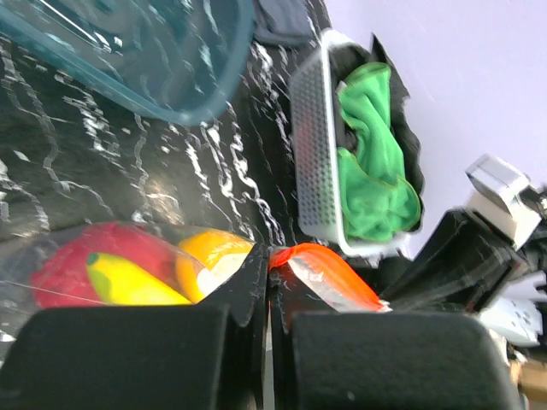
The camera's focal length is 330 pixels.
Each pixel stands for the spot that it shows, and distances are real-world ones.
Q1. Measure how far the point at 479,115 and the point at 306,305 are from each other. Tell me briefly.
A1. Approximately 29 in.

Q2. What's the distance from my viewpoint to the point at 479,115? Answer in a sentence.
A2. I'd estimate 26 in.

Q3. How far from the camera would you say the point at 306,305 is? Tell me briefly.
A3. Close to 3 in.

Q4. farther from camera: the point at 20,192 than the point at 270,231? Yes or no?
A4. No.

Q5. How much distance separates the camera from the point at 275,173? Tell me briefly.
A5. Somewhere near 21 in.

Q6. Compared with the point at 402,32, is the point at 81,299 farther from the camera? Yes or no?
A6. No.

